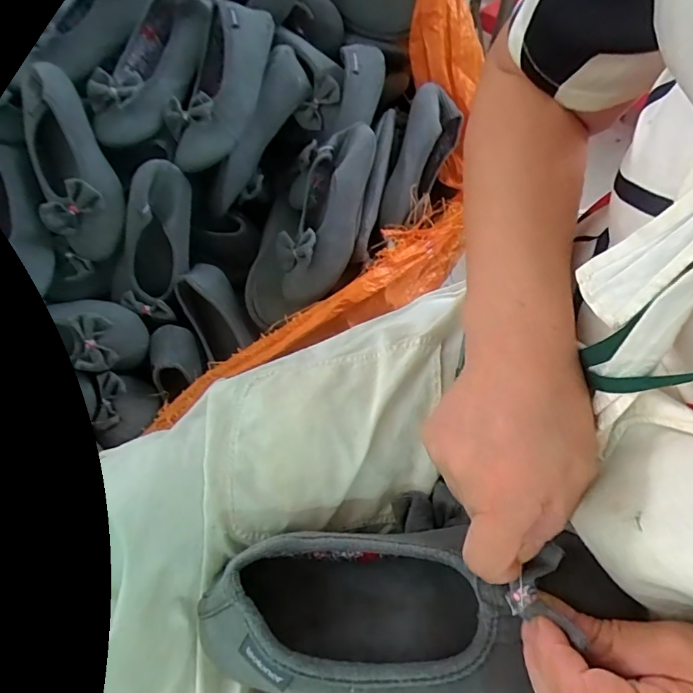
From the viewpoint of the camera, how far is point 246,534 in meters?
0.302

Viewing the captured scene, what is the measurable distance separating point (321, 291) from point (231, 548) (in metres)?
0.352

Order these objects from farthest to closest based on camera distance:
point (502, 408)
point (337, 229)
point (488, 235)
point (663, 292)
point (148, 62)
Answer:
1. point (148, 62)
2. point (337, 229)
3. point (488, 235)
4. point (502, 408)
5. point (663, 292)

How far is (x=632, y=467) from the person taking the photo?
232 mm

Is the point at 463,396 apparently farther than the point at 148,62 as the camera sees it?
No

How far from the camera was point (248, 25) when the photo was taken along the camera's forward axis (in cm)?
65.2

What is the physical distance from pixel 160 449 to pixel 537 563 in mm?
238

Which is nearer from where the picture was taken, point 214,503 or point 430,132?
point 214,503

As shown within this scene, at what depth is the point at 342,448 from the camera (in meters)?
0.317

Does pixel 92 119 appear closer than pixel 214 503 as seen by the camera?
No

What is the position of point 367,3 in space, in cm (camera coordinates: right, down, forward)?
(3.4, -54.3, 76.1)

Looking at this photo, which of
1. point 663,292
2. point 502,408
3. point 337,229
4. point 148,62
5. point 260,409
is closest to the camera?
point 663,292

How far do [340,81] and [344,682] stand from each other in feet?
2.229

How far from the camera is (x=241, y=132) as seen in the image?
2.083ft

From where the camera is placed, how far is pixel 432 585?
11.43 inches

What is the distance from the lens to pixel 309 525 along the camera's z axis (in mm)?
310

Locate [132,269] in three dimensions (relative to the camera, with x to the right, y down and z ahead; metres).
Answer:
(-0.287, -0.103, 0.642)

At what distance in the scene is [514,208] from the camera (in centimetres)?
27.8

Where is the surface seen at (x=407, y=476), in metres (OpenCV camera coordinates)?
(0.042, 0.090, 0.332)

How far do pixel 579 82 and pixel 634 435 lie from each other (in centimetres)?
19.1

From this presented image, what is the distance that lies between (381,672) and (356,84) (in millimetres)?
670

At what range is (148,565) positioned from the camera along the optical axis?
11.44 inches

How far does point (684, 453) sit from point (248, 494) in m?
0.233
